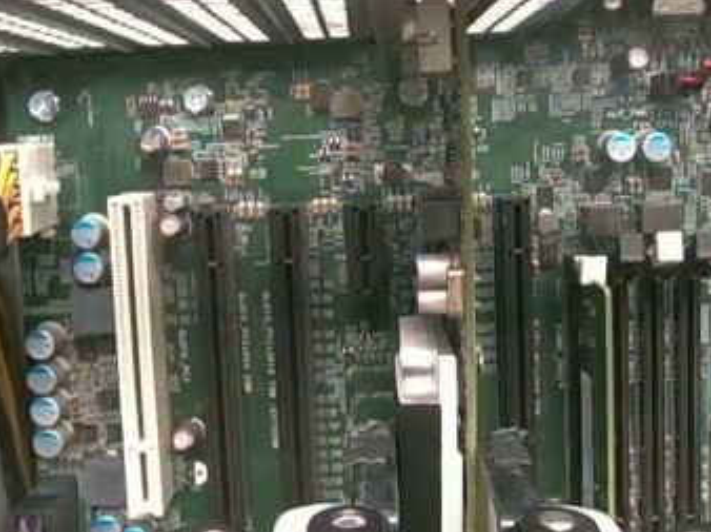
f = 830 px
### Please identify which of the gpu at <434, 430> and the spot at <594, 223> is nearest the camera. Tell me briefly.
The gpu at <434, 430>.

### What distance separates the gpu at <434, 430> from the spot at <636, 198>, in cm? Tell me briefly.
The distance is about 11.1 centimetres.

### Could you work out the distance between the spot at <207, 171> and the spot at <66, 211>, in cm? Tell me briefly.
Somewhere around 4.0 centimetres.

### How far apart, point to point, are the spot at <32, 287> and the spot at <594, 223>, in cm? Tell me briefly.
Looks like 15.6 centimetres.

### Can you measure the spot at <266, 385> to the spot at <659, 451>, in cm? Tell me briefly.
11.3 centimetres or so.

